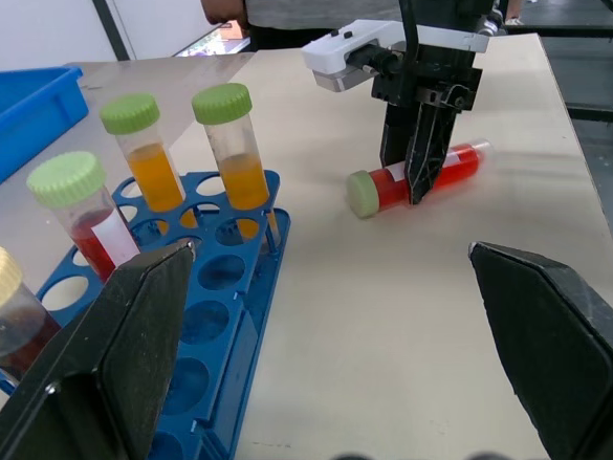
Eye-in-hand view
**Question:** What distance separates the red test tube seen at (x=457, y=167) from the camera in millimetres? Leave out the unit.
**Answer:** 319

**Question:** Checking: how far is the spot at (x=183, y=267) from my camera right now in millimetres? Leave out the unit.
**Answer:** 93

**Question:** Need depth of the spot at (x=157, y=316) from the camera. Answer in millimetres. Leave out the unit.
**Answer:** 76

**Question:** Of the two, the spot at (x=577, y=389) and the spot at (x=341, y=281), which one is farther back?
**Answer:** spot at (x=341, y=281)

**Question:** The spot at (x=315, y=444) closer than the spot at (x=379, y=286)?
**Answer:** yes

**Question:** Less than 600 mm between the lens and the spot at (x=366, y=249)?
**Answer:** yes

